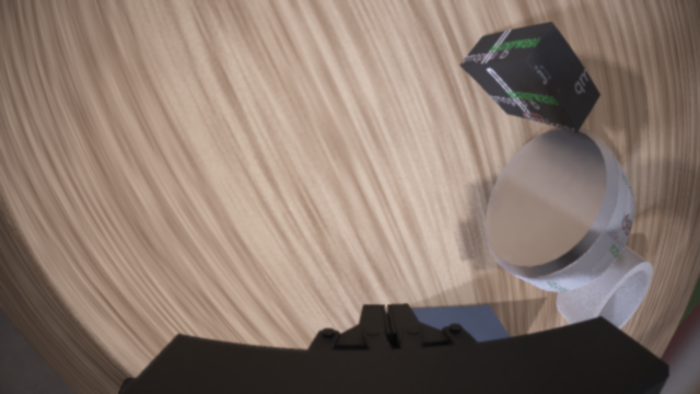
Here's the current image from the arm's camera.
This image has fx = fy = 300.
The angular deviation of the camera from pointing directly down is 22 deg.
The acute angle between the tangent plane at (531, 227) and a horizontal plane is 90 deg.
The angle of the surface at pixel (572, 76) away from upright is 90 deg.
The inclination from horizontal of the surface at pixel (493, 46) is 90 deg.
